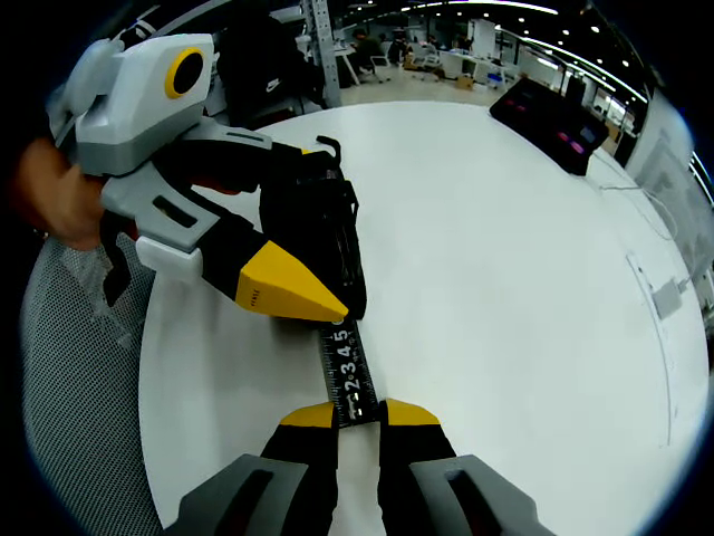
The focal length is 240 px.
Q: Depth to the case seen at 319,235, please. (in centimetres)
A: 10.7 centimeters.
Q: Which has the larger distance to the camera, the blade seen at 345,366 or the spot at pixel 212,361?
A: The spot at pixel 212,361.
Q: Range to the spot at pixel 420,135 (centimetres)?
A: 27.1 centimeters.
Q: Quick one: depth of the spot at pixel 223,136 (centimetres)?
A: 12.0 centimeters.
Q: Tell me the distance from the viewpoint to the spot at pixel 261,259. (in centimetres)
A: 9.6 centimeters.
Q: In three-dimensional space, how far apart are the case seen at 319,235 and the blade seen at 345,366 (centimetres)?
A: 6.4 centimeters.
